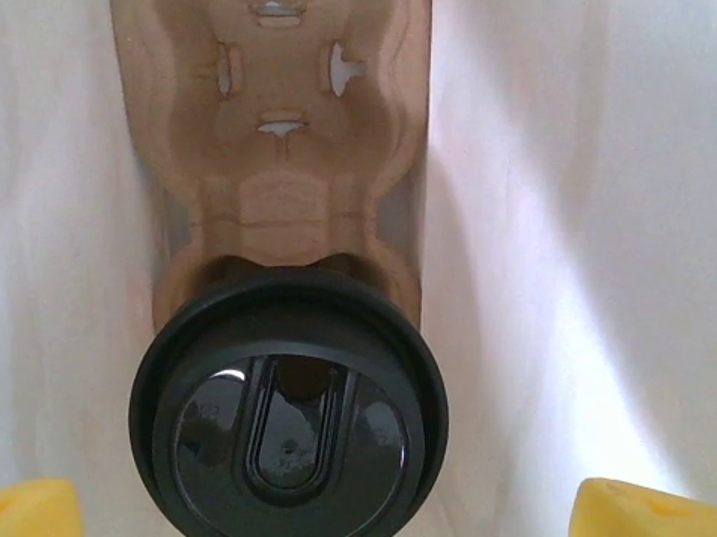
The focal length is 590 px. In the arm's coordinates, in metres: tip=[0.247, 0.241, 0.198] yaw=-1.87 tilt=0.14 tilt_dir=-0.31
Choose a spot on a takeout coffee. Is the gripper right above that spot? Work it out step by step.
Takeout coffee: pixel (286, 432)
Spot straight below the gripper: (325, 358)
Offset right in the picture ≈ -0.010 m
Offset up in the picture ≈ -0.021 m
Picture right, in the arm's axes = (cos(yaw), sin(yaw)) = (cos(-1.87), sin(-1.87)) = (-0.295, -0.956)
Picture up, in the arm's axes = (-sin(yaw), cos(yaw)) = (0.956, -0.295)
Move = offset right · picture right + offset up · picture up = -0.010 · (-0.295, -0.956) + (-0.021) · (0.956, -0.295) = (-0.017, 0.016) m
Target = tip + move = (0.247, 0.241) + (-0.017, 0.016) = (0.230, 0.257) m
Distance to move = √((-0.017)² + 0.016²) = 0.023 m
Lined up (within 0.02 m)? 0.023 ≥ 0.02, so no
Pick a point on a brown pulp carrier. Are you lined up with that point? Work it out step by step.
Brown pulp carrier: pixel (273, 109)
Spot straight below the gripper: (325, 358)
Offset right in the picture ≈ -0.021 m
Offset up in the picture ≈ 0.056 m
Picture right, in the arm's axes = (cos(yaw), sin(yaw)) = (cos(-1.87), sin(-1.87)) = (-0.295, -0.956)
Picture up, in the arm's axes = (-sin(yaw), cos(yaw)) = (0.956, -0.295)
Move = offset right · picture right + offset up · picture up = -0.021 · (-0.295, -0.956) + 0.056 · (0.956, -0.295) = (0.060, 0.004) m
Target = tip + move = (0.247, 0.241) + (0.060, 0.004) = (0.307, 0.245) m
Distance to move = √(0.060² + 0.004²) = 0.060 m
Lined up (within 0.02 m)? 0.060 ≥ 0.02, so no
